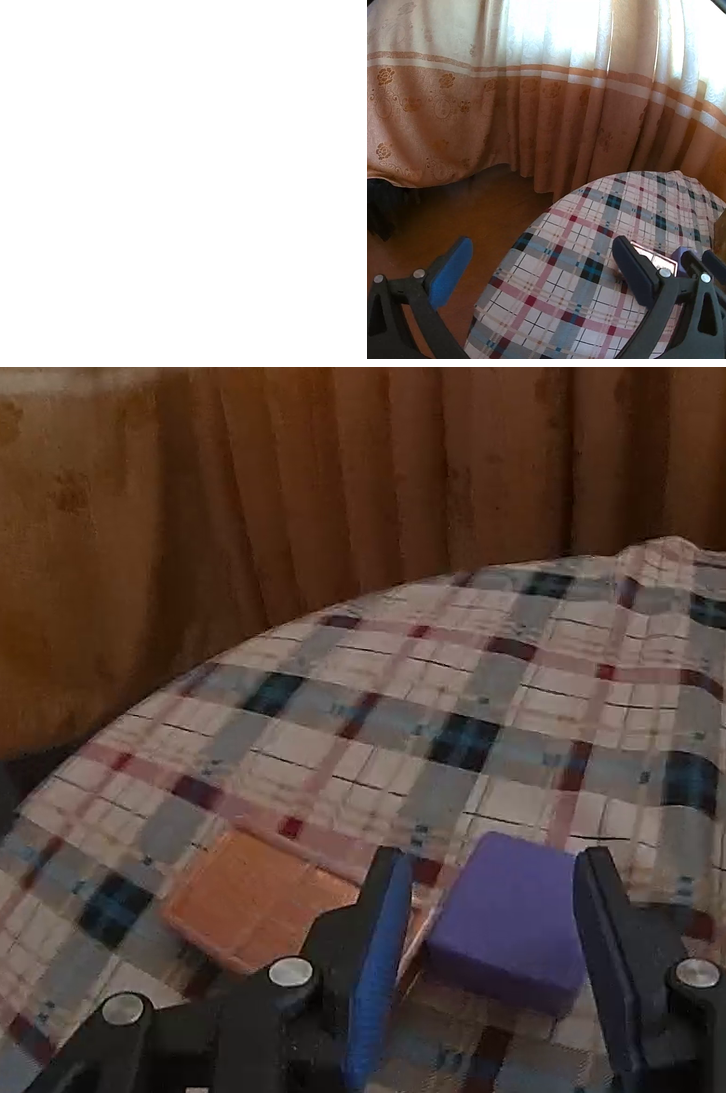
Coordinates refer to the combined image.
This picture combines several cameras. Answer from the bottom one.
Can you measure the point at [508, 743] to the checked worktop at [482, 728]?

Roughly 1.2 cm.

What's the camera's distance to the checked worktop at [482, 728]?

Roughly 20.5 cm.

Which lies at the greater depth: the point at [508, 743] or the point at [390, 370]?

The point at [390, 370].

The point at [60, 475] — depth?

Roughly 82.1 cm.

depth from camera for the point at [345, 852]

Roughly 17.7 cm.

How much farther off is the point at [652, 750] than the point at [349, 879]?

Roughly 2.7 cm.

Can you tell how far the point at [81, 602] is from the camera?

Roughly 93.6 cm.

